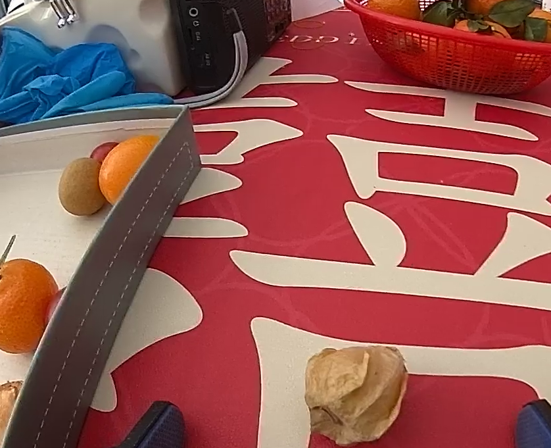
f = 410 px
[INFO] the point at column 76, row 277 depth value (m): 0.116
[INFO] closer to camera (the point at column 455, row 57 vs the point at column 279, row 287): point at column 279, row 287
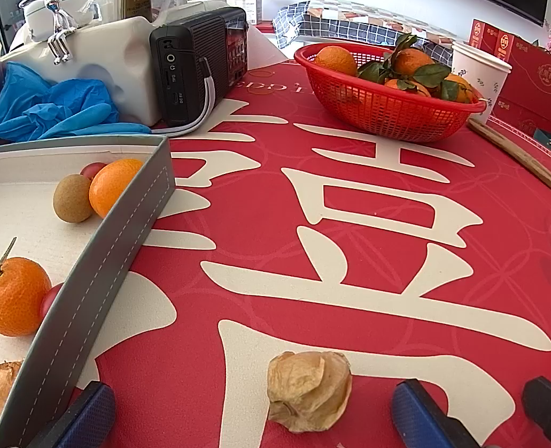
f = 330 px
[INFO] the point at column 227, row 184 depth value (m): 0.197
[INFO] closer to camera (the point at column 85, row 218 vs the point at column 476, row 146): point at column 85, row 218
